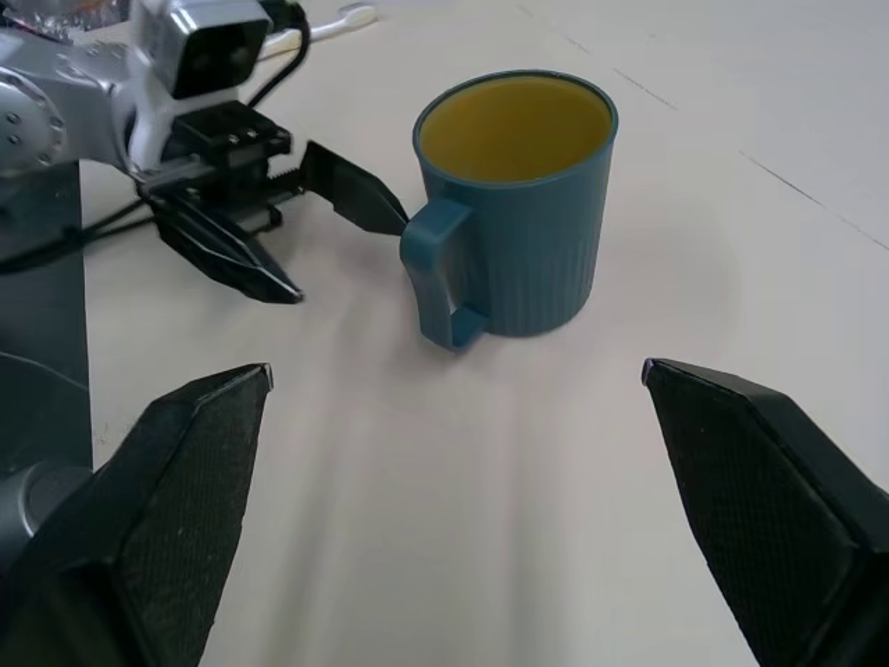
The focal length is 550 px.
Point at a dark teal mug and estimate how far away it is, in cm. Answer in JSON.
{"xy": [497, 270], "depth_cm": 22.2}
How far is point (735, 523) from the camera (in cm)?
7.5
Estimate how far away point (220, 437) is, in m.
0.08
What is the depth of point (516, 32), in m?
0.47
